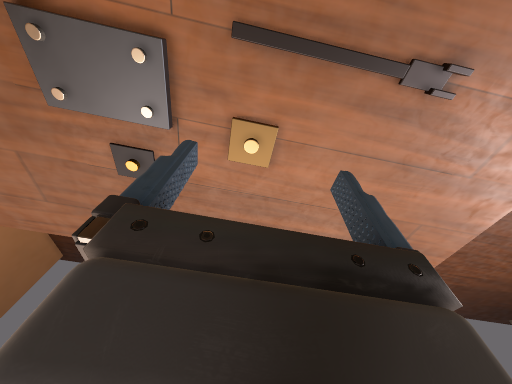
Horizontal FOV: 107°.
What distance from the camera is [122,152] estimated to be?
41.0 centimetres

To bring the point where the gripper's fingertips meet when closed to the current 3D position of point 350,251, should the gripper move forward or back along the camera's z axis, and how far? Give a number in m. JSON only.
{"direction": "back", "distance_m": 0.085}

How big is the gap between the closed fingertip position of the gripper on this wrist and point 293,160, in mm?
273

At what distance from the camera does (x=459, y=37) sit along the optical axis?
0.279 m

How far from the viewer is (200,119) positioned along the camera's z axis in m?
0.368

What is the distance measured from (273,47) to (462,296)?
3.275 m

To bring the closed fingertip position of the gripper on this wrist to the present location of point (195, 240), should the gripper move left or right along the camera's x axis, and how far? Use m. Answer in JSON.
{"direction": "left", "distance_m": 0.028}

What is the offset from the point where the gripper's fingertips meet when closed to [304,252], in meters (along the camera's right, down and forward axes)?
(0.006, 0.039, -0.089)

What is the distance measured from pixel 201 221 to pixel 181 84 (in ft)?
1.157

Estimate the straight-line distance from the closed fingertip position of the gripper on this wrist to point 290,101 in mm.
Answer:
243

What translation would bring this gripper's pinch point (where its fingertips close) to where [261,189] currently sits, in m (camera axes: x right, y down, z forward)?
(0.004, 0.014, 0.309)

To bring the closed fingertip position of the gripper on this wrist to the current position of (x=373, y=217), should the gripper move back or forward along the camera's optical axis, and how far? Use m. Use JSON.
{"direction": "back", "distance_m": 0.044}

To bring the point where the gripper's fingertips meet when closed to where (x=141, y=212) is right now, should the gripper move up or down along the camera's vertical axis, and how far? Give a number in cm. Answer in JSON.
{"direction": "down", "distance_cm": 2.6}

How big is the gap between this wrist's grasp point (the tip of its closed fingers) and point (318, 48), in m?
0.255

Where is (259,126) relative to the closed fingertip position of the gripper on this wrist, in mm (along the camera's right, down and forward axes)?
(-3, -104, 209)

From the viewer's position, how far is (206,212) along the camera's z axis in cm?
51.4

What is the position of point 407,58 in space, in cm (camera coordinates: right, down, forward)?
(23.6, -20.8, 29.6)

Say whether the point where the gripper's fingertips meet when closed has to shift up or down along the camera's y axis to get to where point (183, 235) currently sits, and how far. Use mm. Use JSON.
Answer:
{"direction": "down", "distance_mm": 33}

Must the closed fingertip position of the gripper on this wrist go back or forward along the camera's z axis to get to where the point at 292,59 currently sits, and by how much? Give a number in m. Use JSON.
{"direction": "forward", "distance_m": 0.153}

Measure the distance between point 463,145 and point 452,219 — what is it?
220 mm
